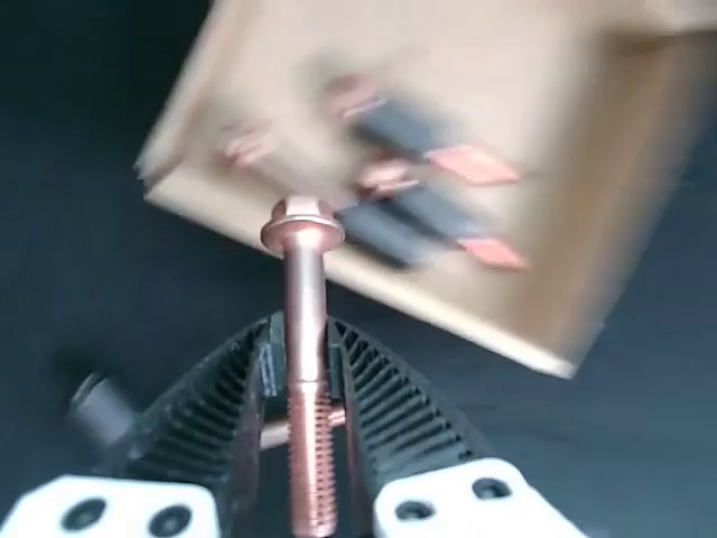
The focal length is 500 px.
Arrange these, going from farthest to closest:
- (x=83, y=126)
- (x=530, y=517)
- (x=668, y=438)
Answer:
(x=668, y=438)
(x=83, y=126)
(x=530, y=517)

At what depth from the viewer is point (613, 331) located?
0.22 m

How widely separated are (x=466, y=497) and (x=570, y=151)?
157mm

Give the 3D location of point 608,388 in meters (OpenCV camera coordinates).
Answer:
(0.108, 0.052, 0.220)

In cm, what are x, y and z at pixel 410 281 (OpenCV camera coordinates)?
(1.9, 0.6, 19.6)

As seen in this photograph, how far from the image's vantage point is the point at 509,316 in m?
0.21

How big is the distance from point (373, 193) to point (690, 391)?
17.3 centimetres

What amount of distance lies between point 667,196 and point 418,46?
0.12m

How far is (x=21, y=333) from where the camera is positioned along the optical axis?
16.8 centimetres

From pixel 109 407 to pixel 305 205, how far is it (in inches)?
4.37

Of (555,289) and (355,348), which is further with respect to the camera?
(555,289)

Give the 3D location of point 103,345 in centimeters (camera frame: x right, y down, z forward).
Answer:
(-8.8, 2.7, 17.4)

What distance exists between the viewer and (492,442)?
21.2 cm

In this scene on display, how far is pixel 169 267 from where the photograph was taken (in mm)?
174

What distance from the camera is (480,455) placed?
86mm

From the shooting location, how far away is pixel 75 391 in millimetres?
175

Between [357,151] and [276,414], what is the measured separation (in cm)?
10.3

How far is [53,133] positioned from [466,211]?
143 mm

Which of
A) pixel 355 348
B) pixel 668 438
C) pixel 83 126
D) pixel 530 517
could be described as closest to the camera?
pixel 530 517

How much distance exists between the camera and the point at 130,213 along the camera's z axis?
0.17m

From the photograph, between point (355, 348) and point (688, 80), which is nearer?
point (355, 348)

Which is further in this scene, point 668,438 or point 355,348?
point 668,438

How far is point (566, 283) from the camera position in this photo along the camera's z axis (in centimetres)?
20.4
